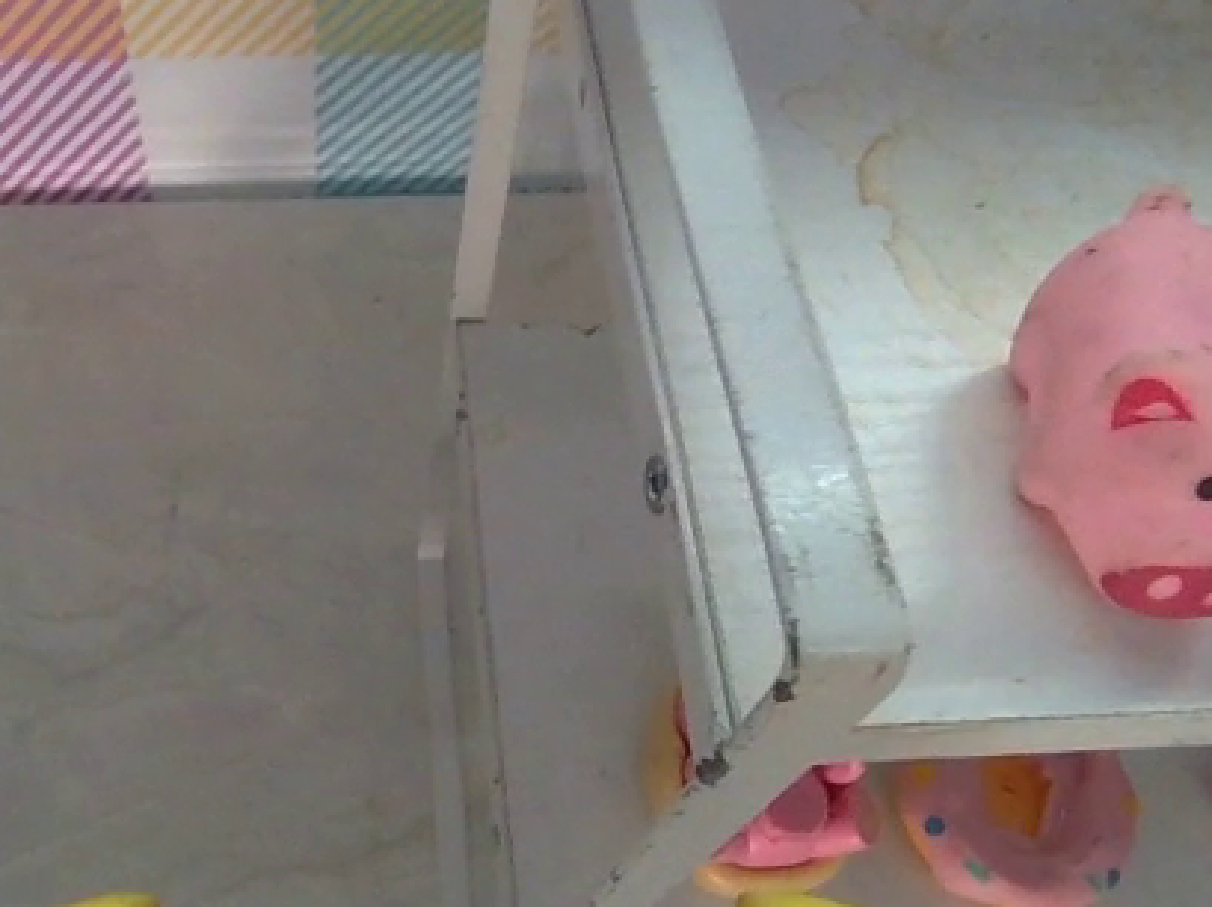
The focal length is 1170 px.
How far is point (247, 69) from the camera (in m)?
0.56
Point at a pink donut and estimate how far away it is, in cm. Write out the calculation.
Location: (1020, 828)
Endpoints: (910, 843), (1132, 834)
Size in the image = √((1132 - 910)² + (843 - 834)²) = 222 px
Actual size ≈ 5.5 cm
Distance = focal length × actual size / size in the image = 1170 × 5.5 / 222 = 29.0 cm
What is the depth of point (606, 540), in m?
0.34
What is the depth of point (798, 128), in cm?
17.5
